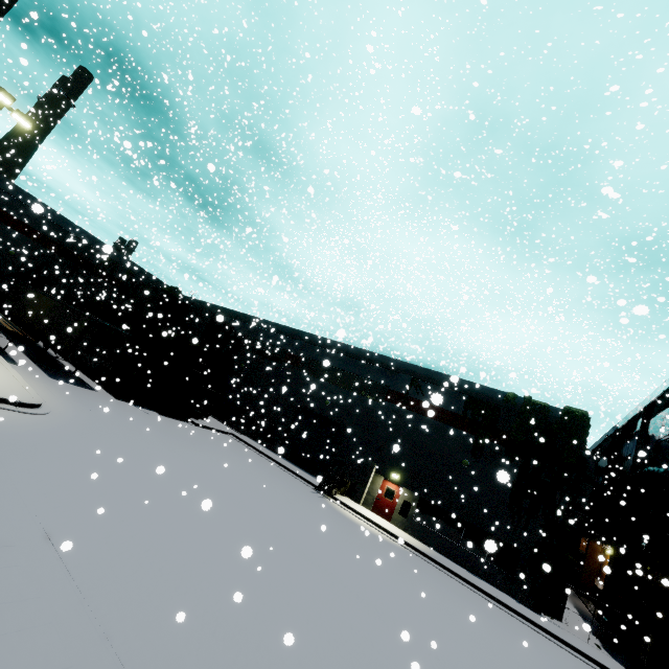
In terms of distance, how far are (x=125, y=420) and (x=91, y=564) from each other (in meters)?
12.7

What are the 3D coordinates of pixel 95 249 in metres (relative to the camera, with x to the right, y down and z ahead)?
(-25.19, -8.99, 35.28)

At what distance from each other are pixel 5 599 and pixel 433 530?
21285mm

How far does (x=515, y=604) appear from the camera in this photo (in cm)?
1703

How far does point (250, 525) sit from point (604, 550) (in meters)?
56.1

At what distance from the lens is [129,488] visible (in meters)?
10.2

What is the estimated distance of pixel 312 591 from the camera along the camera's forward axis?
9383 mm

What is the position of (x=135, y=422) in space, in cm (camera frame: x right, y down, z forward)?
(-1071, 475, 1798)

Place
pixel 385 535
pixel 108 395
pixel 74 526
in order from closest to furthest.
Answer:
pixel 74 526 < pixel 385 535 < pixel 108 395

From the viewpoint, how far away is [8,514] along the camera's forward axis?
22.1 ft

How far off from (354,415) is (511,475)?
1129cm

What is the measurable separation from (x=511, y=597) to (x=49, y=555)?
70.8ft

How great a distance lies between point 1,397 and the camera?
11820 millimetres

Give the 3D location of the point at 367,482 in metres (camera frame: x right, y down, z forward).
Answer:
(2.34, 10.52, 23.78)

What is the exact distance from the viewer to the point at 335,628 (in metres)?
8.15

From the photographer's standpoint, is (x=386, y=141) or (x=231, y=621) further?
(x=386, y=141)

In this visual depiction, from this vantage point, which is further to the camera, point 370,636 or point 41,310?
point 41,310

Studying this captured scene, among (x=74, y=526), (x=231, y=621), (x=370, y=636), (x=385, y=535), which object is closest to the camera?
(x=231, y=621)

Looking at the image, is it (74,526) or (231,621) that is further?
(74,526)

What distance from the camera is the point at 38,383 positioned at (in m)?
16.7

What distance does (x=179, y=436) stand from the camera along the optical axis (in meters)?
19.6

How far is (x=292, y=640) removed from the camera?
13.2 ft

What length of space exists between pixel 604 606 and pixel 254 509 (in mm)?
26668
